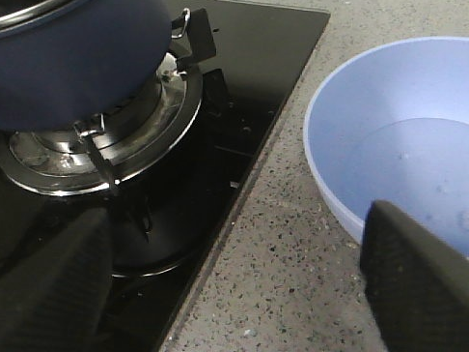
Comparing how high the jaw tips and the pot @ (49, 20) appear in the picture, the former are lower.
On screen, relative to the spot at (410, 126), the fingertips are lower.
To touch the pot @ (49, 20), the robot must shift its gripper 10 centimeters left, 3 centimeters up and 16 centimeters forward.
